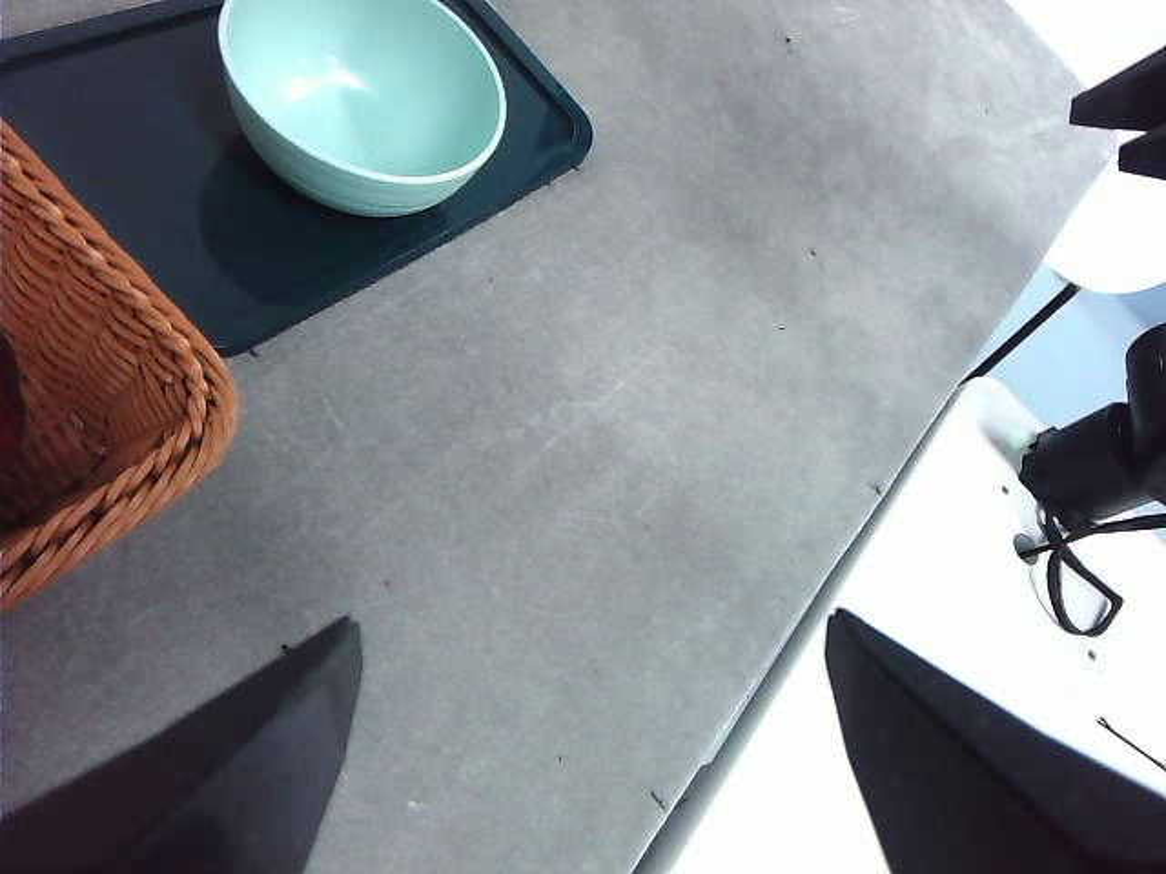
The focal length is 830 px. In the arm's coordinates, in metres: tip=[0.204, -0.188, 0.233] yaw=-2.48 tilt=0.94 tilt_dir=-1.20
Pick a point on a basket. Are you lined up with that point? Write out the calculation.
Basket: pixel (92, 410)
Spot straight below the gripper: (378, 806)
Gap right in the picture ≈ -0.118 m
Gap up in the picture ≈ 0.119 m
Picture right, in the arm's axes = (cos(yaw), sin(yaw)) = (cos(-2.48), sin(-2.48)) = (-0.789, -0.614)
Picture up, in the arm's axes = (-sin(yaw), cos(yaw)) = (0.614, -0.789)
Move = gap right * picture right + gap up * picture up = -0.118 * (-0.789, -0.614) + 0.119 * (0.614, -0.789) = (0.166, -0.021) m
Target = tip + move = (0.204, -0.188) + (0.166, -0.021) = (0.370, -0.209) m
Distance to move = sqrt(0.166^2 + (-0.021)^2) = 0.167 m
Lined up (within 0.02 m)? 0.167 >= 0.02, so no
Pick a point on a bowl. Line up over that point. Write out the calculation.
Bowl: pixel (361, 101)
Spot straight below the gripper: (378, 806)
Gap right in the picture ≈ -0.053 m
Gap up in the picture ≈ 0.318 m
Picture right, in the arm's axes = (cos(yaw), sin(yaw)) = (cos(-2.48), sin(-2.48)) = (-0.789, -0.614)
Picture up, in the arm's axes = (-sin(yaw), cos(yaw)) = (0.614, -0.789)
Move = gap right * picture right + gap up * picture up = -0.053 * (-0.789, -0.614) + 0.318 * (0.614, -0.789) = (0.237, -0.218) m
Target = tip + move = (0.204, -0.188) + (0.237, -0.218) = (0.441, -0.406) m
Distance to move = sqrt(0.237^2 + (-0.218)^2) = 0.322 m
Lined up to begin with (within 0.02 m)? 0.322 >= 0.02, so no
